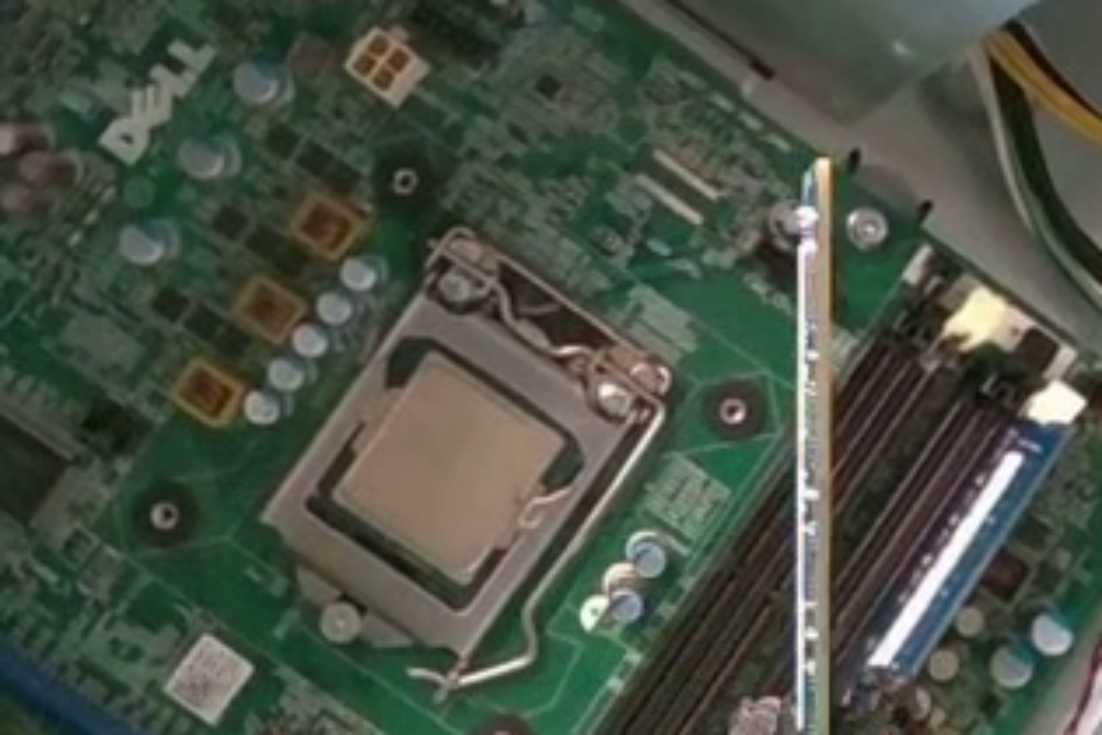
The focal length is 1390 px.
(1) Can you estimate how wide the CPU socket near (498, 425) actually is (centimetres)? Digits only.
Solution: 5.1
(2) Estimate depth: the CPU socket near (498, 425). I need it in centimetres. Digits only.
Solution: 25.5
